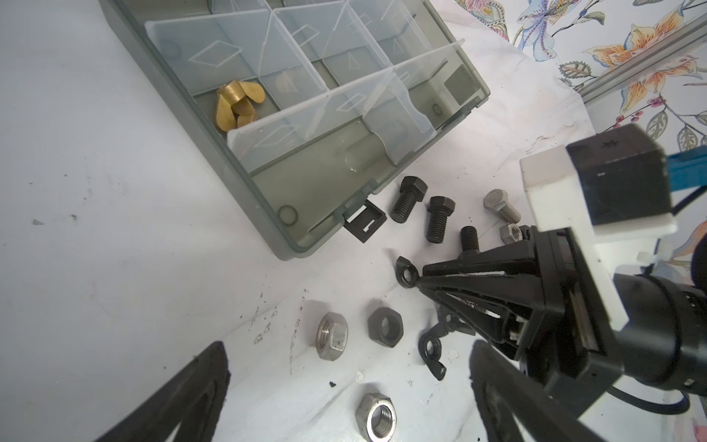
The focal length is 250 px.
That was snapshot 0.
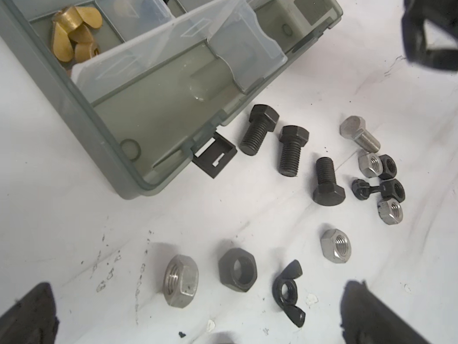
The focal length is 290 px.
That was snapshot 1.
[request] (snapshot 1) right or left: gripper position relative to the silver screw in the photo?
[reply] left
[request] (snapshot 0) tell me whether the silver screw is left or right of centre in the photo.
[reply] right
